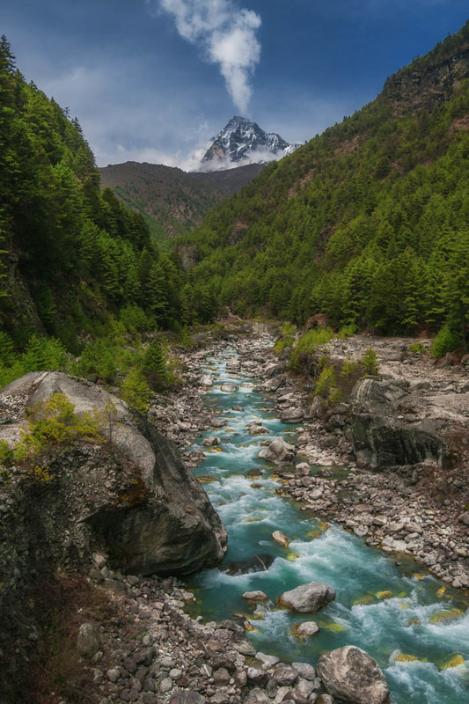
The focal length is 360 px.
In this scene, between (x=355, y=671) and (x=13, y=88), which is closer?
(x=355, y=671)

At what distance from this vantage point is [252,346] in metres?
74.1

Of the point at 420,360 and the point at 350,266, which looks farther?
the point at 350,266

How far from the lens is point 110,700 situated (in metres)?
6.99

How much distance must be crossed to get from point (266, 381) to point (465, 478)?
28.8 meters

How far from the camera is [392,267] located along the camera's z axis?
55.8 metres

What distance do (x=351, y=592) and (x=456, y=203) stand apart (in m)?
89.4

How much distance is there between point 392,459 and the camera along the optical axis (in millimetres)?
19812

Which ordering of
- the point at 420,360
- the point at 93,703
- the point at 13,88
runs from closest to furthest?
the point at 93,703
the point at 420,360
the point at 13,88

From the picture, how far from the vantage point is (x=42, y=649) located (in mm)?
6992

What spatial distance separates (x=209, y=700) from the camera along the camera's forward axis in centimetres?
775

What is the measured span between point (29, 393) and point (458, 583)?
16.2 meters

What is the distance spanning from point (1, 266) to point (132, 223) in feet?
200

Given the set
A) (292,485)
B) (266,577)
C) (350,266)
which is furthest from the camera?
(350,266)

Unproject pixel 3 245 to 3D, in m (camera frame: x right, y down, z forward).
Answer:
(-17.49, -8.04, 27.12)

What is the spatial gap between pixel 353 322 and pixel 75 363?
1894 inches

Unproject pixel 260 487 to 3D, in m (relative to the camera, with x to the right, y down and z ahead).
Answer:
(1.45, 7.44, 19.69)

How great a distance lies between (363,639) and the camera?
34.3 ft

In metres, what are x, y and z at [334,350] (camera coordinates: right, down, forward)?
(11.80, -0.16, 42.06)

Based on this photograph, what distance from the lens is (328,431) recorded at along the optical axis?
26156 mm

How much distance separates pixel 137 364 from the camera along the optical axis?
34.8m

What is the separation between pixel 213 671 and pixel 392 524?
10.1m

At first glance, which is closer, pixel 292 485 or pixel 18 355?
pixel 292 485
